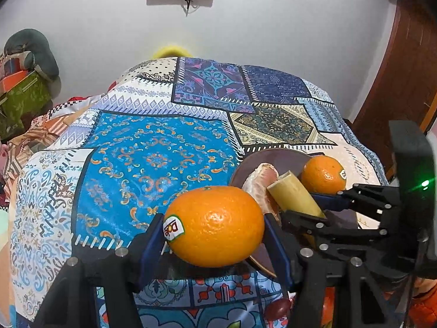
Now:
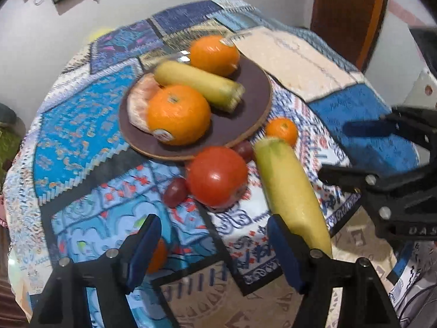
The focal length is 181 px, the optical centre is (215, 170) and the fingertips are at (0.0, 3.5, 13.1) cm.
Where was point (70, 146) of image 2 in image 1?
[143, 195]
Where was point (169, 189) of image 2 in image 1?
[275, 307]
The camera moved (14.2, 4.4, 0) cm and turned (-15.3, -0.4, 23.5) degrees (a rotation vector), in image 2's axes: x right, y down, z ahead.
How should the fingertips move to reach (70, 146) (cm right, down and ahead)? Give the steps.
Same point in image 1: (143, 195)
Lens distortion: too large to triangulate
Depth ≈ 20.3 cm
Right of the camera ≈ -21.4 cm
Down from the camera ≈ -3.5 cm
Offset = (right, down, depth) - fingertips = (-21.4, -3.5, 20.3) - (0.0, 3.5, 13.1) = (-21.4, -7.0, 7.2) cm
Would closing now pinch that exact spot? no
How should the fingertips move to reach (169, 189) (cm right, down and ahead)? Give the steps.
Same point in image 1: (275, 307)
Lens distortion: too large to triangulate
Depth ≈ 15.3 cm
Right of the camera = (x - centre x) * depth / focal length = (169 - 215) * 15.3 / 181 = -3.9 cm
Down from the camera = (y - centre y) * depth / focal length = (189 - 170) * 15.3 / 181 = 1.6 cm
Offset = (right, down, depth) - fingertips = (-3.9, 1.6, 15.3) - (0.0, 3.5, 13.1) = (-3.9, -1.9, 2.2) cm
Would closing now pinch that exact spot? no
